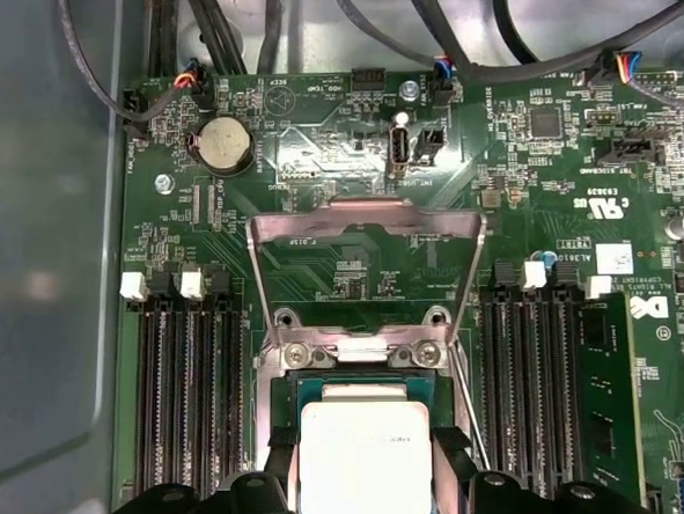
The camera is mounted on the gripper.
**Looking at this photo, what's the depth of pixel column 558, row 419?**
15.9 cm

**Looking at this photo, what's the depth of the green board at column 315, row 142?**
17.7 cm

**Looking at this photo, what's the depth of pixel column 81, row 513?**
14.8 cm

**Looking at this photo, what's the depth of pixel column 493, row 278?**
15.6 cm

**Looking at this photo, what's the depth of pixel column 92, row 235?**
15.7 cm

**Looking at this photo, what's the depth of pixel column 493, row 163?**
17.5 cm

